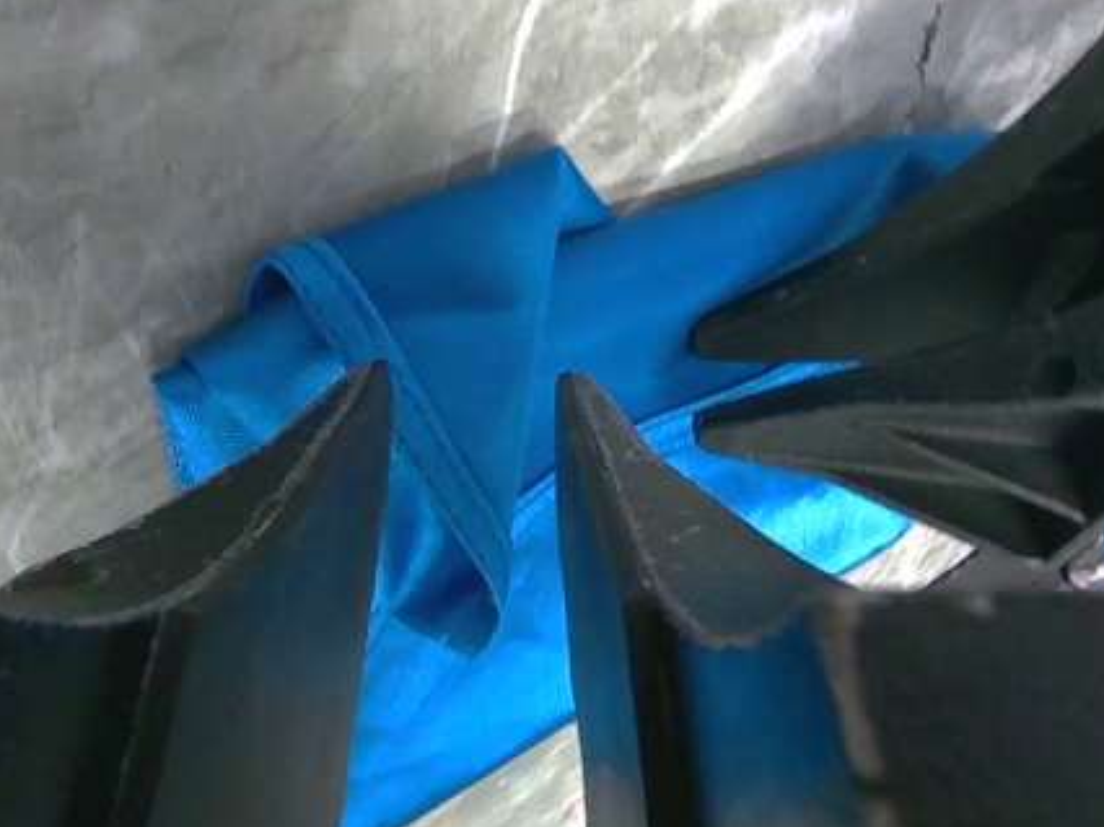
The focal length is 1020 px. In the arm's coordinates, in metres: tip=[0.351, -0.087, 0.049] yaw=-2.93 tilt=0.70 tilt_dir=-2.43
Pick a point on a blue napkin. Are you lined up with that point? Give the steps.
Blue napkin: at (498, 283)
Going straight down, the gripper lands at: (416, 336)
Error right in the image ≈ 0.017 m
Error up in the image ≈ 0.003 m
Image right, in the arm's axes = (cos(yaw), sin(yaw)) = (cos(-2.93), sin(-2.93)) = (-0.978, -0.210)
Image up, in the arm's axes = (-sin(yaw), cos(yaw)) = (0.210, -0.978)
Move = error right · image right + error up · image up = 0.017 · (-0.978, -0.210) + 0.003 · (0.210, -0.978) = (-0.016, -0.007) m
Goal = tip + move = (0.351, -0.087) + (-0.016, -0.007) = (0.335, -0.094) m
Length of the move = √((-0.016)² + (-0.007)²) = 0.017 m
Lined up (within 0.02 m)? 0.017 < 0.02, so yes
